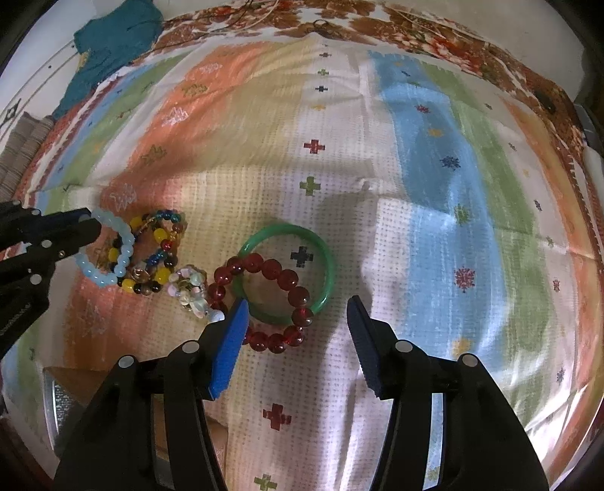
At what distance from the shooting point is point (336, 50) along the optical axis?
0.296 meters

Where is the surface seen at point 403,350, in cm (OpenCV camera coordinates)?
(3.7, 3.7, 7.3)

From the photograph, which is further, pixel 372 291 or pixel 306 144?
pixel 306 144

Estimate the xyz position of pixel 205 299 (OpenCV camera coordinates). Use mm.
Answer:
(-70, 38, 157)

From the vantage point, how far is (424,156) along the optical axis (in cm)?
20.2

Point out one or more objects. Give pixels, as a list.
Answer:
- blue bracelet [124, 242]
- green bangle [286, 229]
- red bead bracelet [288, 278]

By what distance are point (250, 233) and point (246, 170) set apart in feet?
0.175

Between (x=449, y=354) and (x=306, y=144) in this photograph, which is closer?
(x=449, y=354)

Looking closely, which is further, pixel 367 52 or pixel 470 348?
pixel 367 52

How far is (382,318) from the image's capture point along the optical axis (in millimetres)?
149

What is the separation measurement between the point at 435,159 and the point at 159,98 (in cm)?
39.6

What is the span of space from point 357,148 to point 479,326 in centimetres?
19.6

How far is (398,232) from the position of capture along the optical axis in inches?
6.57

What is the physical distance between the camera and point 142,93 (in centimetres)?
27.7

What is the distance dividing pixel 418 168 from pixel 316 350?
186 millimetres

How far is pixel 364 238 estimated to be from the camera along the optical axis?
16.3 centimetres

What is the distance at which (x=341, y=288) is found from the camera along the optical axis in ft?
0.511

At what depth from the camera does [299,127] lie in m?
0.215
